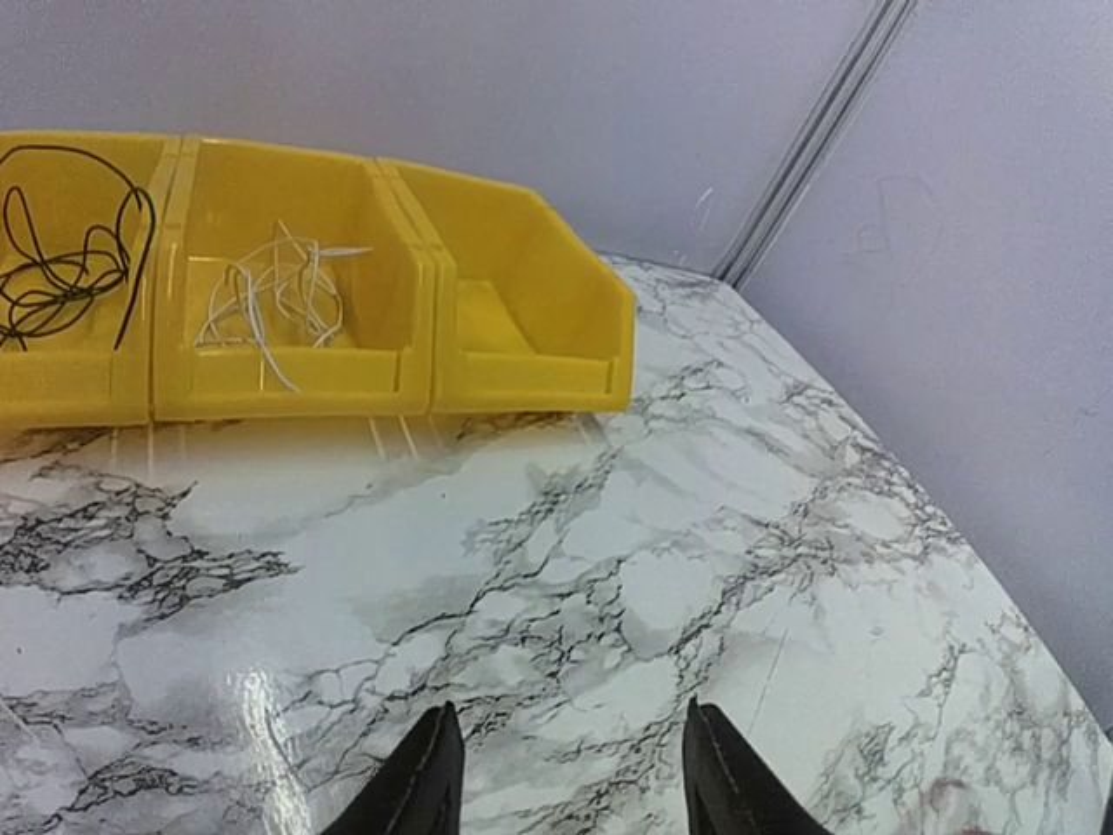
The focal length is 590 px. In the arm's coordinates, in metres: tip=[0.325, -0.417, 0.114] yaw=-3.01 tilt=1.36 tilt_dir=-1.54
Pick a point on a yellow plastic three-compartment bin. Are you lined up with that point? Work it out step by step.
Yellow plastic three-compartment bin: at (72, 378)
Spot straight below the gripper: (433, 834)
Error right in the image: about -0.172 m
Error up in the image: about 0.100 m
Image right, in the arm's axes = (cos(yaw), sin(yaw)) = (cos(-3.01), sin(-3.01)) = (-0.991, -0.131)
Image up, in the arm's axes = (-sin(yaw), cos(yaw)) = (0.131, -0.991)
Move = error right * image right + error up * image up = -0.172 * (-0.991, -0.131) + 0.100 * (0.131, -0.991) = (0.184, -0.077) m
New position = tip + move = (0.325, -0.417) + (0.184, -0.077) = (0.509, -0.494) m
Distance to move = sqrt(0.184^2 + (-0.077)^2) = 0.199 m
Lined up (within 0.02 m)? 0.199 >= 0.02, so no
